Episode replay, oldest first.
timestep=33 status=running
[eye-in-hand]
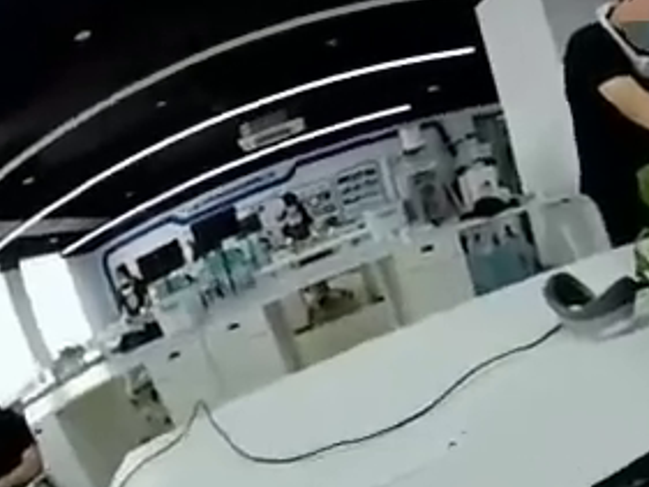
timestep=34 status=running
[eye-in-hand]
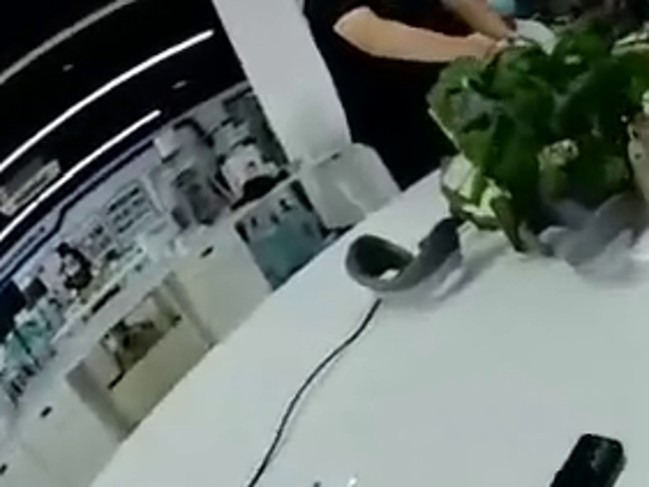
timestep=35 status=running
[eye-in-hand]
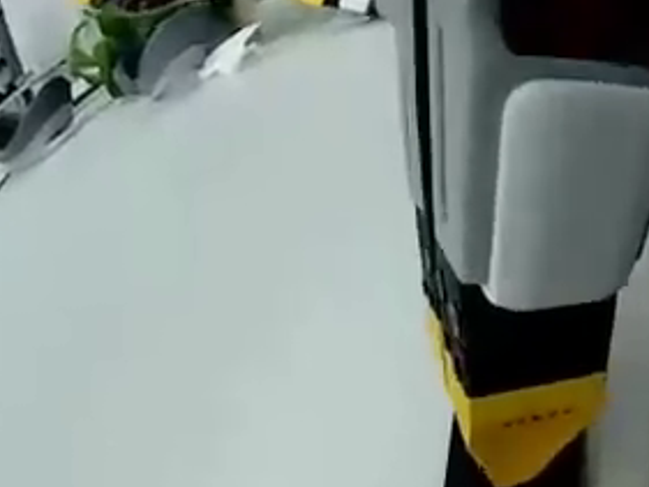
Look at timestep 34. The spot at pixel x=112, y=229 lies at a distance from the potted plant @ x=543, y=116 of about 511 cm.
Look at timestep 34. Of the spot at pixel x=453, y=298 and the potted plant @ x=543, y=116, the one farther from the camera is the spot at pixel x=453, y=298.
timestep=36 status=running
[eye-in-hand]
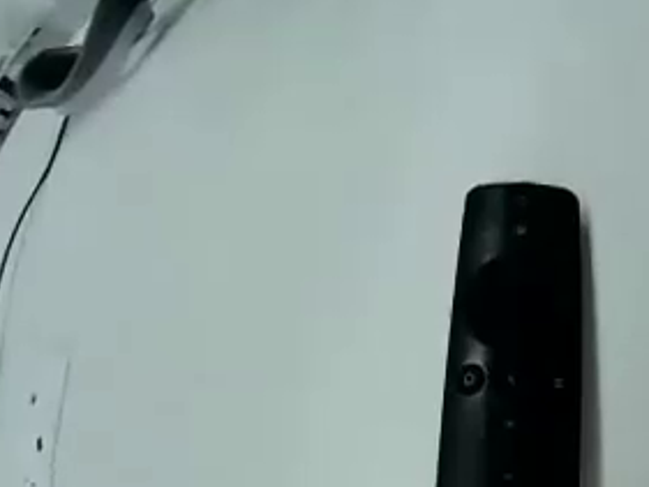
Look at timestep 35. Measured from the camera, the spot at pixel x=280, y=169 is 30 cm away.
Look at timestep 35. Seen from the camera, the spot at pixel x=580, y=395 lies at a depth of 8 cm.
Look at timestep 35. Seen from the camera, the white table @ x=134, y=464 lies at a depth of 18 cm.
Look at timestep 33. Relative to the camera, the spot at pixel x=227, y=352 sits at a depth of 263 cm.
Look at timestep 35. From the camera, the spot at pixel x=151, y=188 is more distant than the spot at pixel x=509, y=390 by 28 cm.
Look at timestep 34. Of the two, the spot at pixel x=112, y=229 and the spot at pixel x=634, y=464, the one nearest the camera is the spot at pixel x=634, y=464.
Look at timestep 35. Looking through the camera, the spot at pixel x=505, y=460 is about 9 cm away.
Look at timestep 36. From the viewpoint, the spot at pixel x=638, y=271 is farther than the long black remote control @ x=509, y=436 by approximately 3 cm.
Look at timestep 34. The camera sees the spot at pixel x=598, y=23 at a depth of 54 cm.
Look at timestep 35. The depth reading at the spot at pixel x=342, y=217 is 25 cm.
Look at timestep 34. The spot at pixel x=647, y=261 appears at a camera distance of 45 cm.
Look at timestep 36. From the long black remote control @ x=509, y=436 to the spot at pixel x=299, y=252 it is 12 cm.
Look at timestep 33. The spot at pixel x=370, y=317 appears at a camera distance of 357 cm.
